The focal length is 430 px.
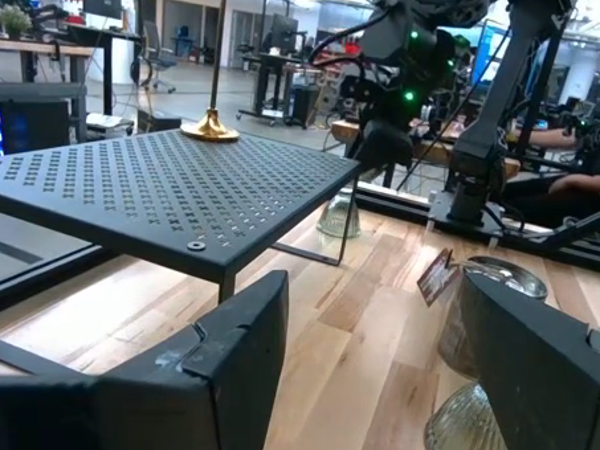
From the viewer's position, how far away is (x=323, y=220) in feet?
2.16

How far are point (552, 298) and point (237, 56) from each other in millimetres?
4686

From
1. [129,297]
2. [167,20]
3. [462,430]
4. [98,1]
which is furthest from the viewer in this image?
[167,20]

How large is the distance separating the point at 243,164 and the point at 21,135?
10.514 feet

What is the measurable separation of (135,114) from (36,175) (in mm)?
4534

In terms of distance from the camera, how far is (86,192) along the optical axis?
11.41 inches

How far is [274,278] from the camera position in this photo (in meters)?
0.10

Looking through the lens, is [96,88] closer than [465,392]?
No

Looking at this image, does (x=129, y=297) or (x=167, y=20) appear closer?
(x=129, y=297)

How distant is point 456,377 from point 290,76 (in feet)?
14.99

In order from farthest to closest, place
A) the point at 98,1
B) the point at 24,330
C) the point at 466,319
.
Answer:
the point at 98,1 → the point at 24,330 → the point at 466,319

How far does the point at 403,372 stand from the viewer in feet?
1.23

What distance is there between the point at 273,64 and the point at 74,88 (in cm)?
196.6

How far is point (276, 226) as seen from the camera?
288 millimetres

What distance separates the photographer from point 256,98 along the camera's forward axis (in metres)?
4.66

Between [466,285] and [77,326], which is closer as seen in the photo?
[466,285]

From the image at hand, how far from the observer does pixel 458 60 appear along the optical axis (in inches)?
20.09

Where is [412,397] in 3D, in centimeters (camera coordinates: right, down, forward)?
(9.3, 14.2, 34.5)

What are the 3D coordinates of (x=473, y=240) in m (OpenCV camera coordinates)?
(0.297, 0.026, 0.710)

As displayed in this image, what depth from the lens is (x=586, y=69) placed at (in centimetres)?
351.4

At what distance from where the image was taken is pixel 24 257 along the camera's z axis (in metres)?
2.10

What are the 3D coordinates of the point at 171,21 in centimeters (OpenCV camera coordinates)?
(-141.3, -225.3, 487.4)

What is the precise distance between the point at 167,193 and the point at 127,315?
151mm
